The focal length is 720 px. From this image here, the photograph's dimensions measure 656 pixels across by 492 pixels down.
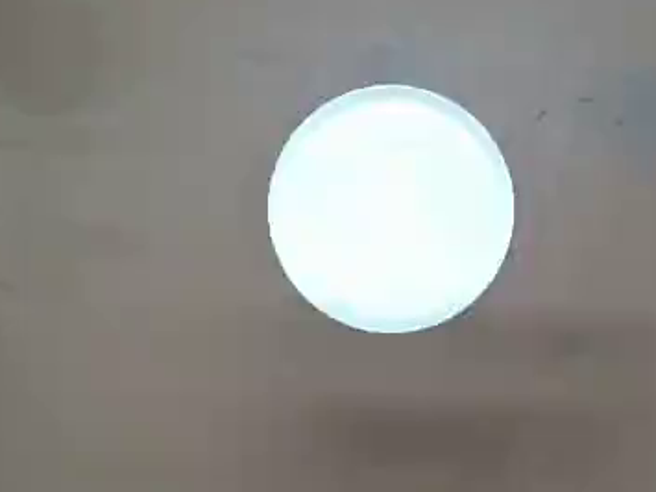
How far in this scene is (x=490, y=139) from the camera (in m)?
0.529

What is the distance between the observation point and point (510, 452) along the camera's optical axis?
0.563 meters

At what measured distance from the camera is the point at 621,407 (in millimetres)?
549

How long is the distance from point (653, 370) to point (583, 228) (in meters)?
0.128

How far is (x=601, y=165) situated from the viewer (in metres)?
0.536

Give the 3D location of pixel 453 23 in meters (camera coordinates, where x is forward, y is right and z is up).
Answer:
(0.542, 0.094, 0.165)

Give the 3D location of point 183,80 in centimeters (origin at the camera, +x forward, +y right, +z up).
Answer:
(57.3, -10.9, 12.5)

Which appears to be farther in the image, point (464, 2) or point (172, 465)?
point (172, 465)

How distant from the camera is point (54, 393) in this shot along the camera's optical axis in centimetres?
61.1

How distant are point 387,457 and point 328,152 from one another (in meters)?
0.251

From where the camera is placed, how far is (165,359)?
59.5 centimetres

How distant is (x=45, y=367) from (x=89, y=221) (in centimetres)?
13.0

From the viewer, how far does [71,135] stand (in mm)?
589

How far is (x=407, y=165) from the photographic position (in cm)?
55.2

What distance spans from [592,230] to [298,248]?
0.747 ft

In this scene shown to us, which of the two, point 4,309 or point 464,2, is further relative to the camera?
point 4,309

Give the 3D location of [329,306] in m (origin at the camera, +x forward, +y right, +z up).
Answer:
(0.551, 0.002, -0.047)

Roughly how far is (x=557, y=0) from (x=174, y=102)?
0.979 ft

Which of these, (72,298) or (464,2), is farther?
(72,298)

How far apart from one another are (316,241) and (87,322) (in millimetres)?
203

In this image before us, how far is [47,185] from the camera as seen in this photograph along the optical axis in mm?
595
